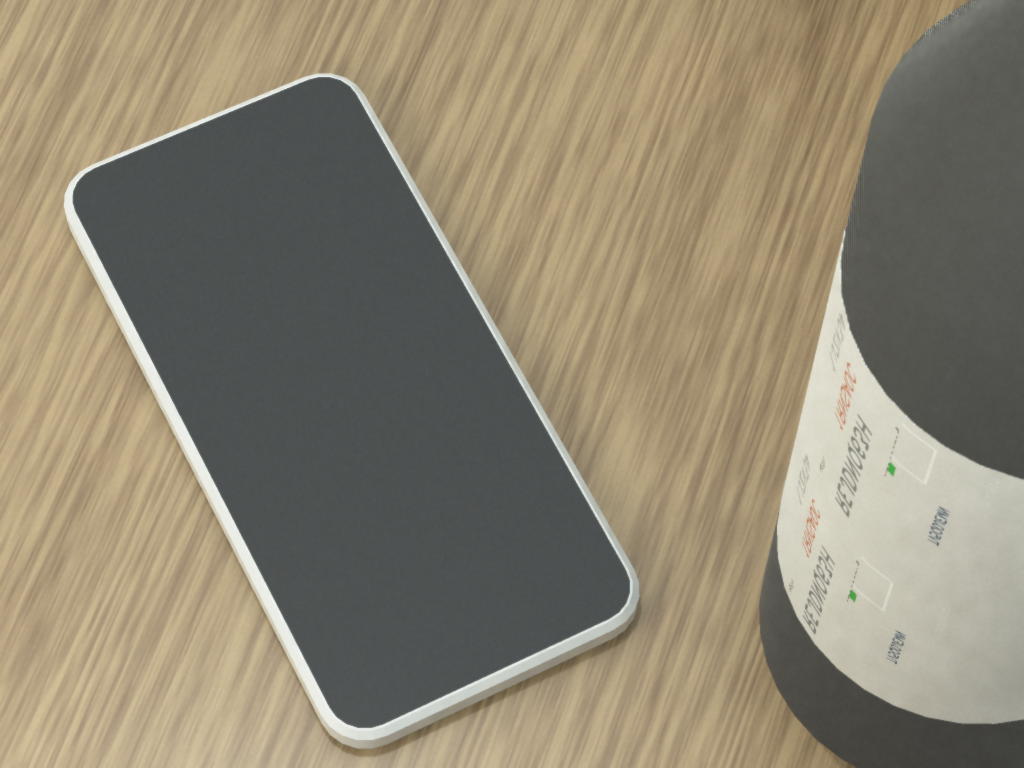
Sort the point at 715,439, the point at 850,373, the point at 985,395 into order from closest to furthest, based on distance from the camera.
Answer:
the point at 985,395
the point at 850,373
the point at 715,439

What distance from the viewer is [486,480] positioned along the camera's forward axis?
0.675 meters

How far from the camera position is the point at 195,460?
2.220ft

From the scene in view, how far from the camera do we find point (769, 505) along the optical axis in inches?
26.88

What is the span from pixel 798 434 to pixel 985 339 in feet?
0.374

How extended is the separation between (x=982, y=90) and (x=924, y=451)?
0.077m

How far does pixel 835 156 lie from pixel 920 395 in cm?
21.3

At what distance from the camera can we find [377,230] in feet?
2.302

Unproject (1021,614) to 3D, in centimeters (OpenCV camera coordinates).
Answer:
(9.1, 4.1, 56.9)

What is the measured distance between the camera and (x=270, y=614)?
0.662 m

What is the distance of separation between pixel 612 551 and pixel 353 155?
0.111 meters

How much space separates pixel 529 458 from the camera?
0.677 metres

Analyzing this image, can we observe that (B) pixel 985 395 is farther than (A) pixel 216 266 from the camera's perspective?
No

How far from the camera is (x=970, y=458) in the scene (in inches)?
20.55

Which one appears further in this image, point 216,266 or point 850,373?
point 216,266

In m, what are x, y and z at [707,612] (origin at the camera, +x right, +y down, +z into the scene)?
(0.041, 0.048, 0.671)

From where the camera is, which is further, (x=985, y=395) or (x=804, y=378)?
(x=804, y=378)

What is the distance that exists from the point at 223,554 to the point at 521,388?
7.3 cm

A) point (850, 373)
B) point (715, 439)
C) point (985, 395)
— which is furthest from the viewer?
point (715, 439)

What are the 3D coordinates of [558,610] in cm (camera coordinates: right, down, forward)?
(1.0, 4.7, 66.2)

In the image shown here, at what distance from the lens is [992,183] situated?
0.476 m

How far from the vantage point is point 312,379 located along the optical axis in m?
0.685

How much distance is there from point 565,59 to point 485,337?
7.9cm
